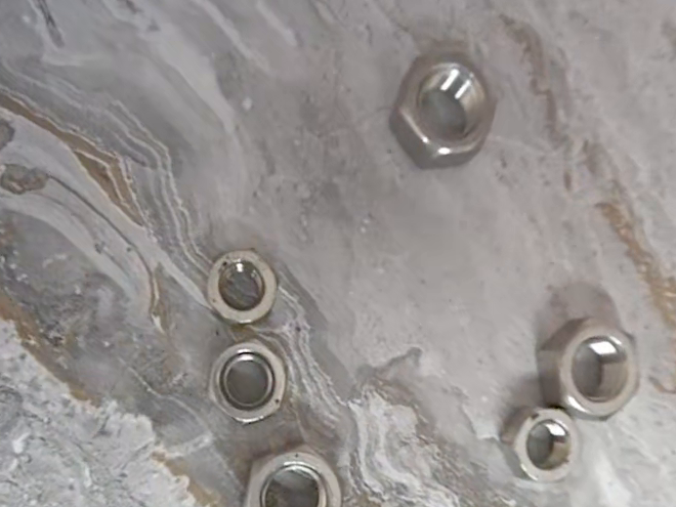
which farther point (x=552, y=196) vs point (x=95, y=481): point (x=552, y=196)
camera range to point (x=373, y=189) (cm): 19
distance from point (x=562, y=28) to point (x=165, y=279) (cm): 12
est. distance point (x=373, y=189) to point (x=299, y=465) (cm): 7
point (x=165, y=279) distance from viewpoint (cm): 17
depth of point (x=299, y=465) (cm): 16
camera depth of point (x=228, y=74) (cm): 18
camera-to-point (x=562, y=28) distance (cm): 20
